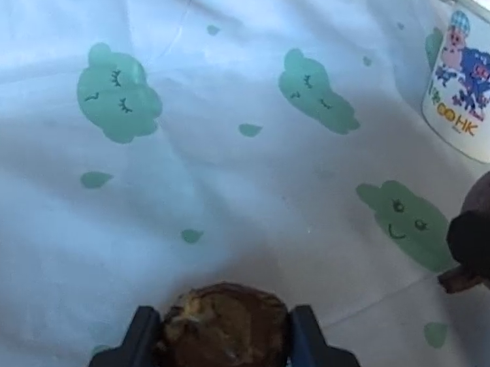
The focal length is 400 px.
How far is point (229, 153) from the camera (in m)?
0.191
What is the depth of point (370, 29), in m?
0.261
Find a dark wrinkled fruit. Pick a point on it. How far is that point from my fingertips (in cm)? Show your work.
Where the fingertips would meet: at (222, 321), depth ~ 13.1 cm
Dark wrinkled fruit: at (222, 349), depth ~ 10.2 cm
Forward = object depth - fingertip depth = 10.2 - 13.1 = -2.9 cm
Right of the fingertips ~ 0.0 cm
Down from the fingertips ~ 0.0 cm
Straight-line distance = sqrt(forward**2 + right**2 + down**2) = sqrt((-2.9)**2 + 0.0**2 + 0.0**2) = 2.9 cm
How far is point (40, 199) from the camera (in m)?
0.155
